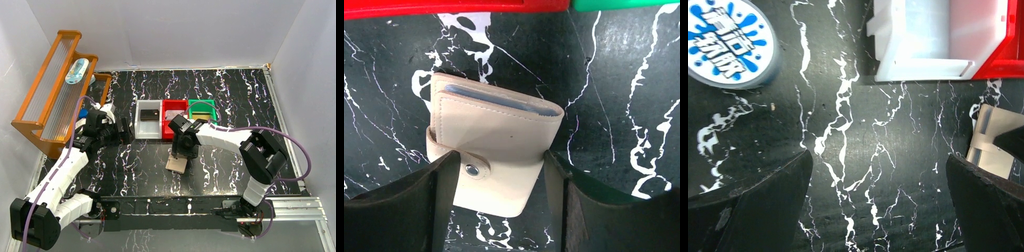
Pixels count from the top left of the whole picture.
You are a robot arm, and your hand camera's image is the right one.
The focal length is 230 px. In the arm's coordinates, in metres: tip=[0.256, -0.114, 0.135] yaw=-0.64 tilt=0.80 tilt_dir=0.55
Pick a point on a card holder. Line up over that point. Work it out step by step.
Card holder: pixel (1002, 120)
Going straight down, the gripper lands at: (840, 129)
Error right in the picture ≈ 0.223 m
Error up in the picture ≈ 0.003 m
Picture right, in the arm's axes = (cos(yaw), sin(yaw)) = (cos(-0.64), sin(-0.64)) = (0.802, -0.597)
Picture up, in the arm's axes = (-sin(yaw), cos(yaw)) = (0.597, 0.802)
Move = error right × picture right + error up × picture up = 0.223 × (0.802, -0.597) + 0.003 × (0.597, 0.802) = (0.181, -0.131) m
Goal = tip + move = (0.256, -0.114) + (0.181, -0.131) = (0.437, -0.245) m
Length of the move = √(0.181² + (-0.131)²) = 0.223 m
Lined up before moving (within 0.02 m)? 0.223 ≥ 0.02, so no
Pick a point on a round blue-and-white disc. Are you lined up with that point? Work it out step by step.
Round blue-and-white disc: pixel (720, 42)
Going straight down, the gripper lands at: (840, 129)
Error right in the picture ≈ -0.094 m
Error up in the picture ≈ 0.073 m
Picture right, in the arm's axes = (cos(yaw), sin(yaw)) = (cos(-0.64), sin(-0.64)) = (0.802, -0.597)
Picture up, in the arm's axes = (-sin(yaw), cos(yaw)) = (0.597, 0.802)
Move = error right × picture right + error up × picture up = -0.094 × (0.802, -0.597) + 0.073 × (0.597, 0.802) = (-0.032, 0.115) m
Goal = tip + move = (0.256, -0.114) + (-0.032, 0.115) = (0.224, 0.001) m
Length of the move = √((-0.032)² + 0.115²) = 0.119 m
Lined up (within 0.02 m)? 0.119 ≥ 0.02, so no
